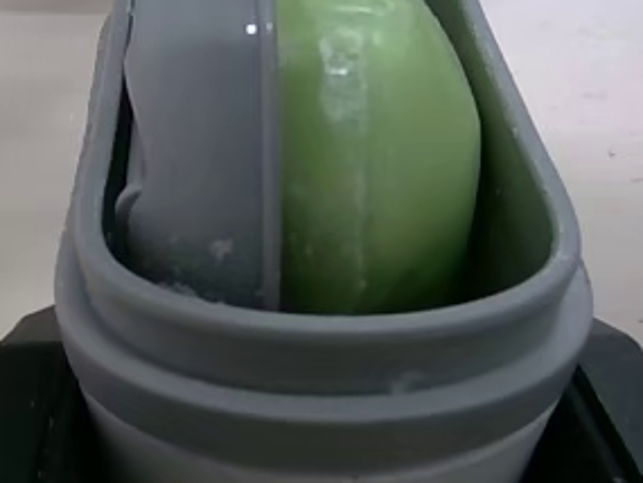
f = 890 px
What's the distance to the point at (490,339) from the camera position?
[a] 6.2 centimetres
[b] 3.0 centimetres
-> [a] 6.2 centimetres
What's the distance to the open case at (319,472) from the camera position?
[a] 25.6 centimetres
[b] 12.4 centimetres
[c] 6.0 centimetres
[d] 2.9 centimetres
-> [c] 6.0 centimetres
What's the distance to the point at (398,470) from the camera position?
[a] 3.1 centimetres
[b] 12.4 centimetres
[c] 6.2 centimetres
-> [c] 6.2 centimetres
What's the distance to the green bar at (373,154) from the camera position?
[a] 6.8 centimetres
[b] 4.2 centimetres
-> [a] 6.8 centimetres
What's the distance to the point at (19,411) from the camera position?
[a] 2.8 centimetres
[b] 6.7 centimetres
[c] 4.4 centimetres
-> [b] 6.7 centimetres
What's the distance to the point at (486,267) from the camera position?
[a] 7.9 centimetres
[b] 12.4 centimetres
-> [a] 7.9 centimetres
